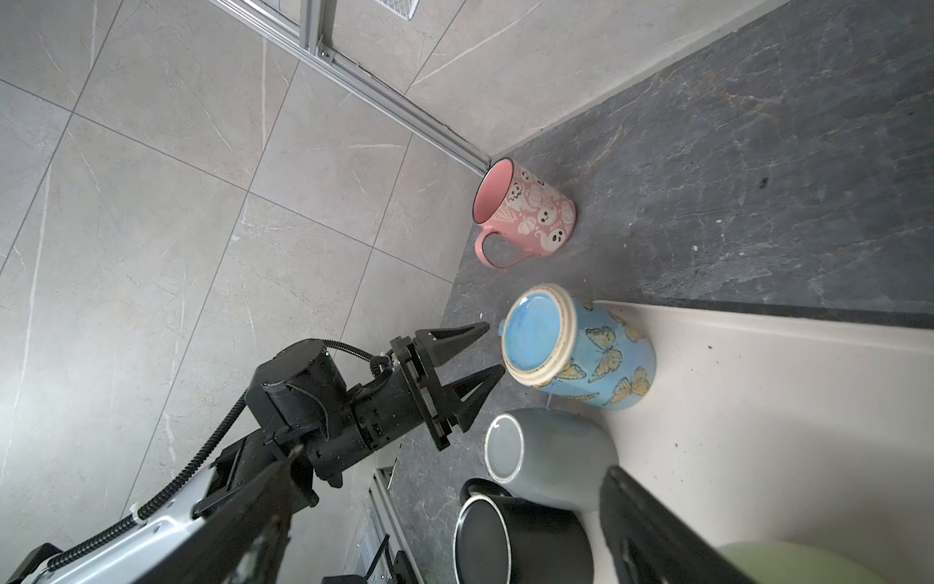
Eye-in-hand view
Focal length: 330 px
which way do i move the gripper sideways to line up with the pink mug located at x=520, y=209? right
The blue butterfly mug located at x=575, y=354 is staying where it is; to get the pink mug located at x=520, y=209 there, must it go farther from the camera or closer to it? closer
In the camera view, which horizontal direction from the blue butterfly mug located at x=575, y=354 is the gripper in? left
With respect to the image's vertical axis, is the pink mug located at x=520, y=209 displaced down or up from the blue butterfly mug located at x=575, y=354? up
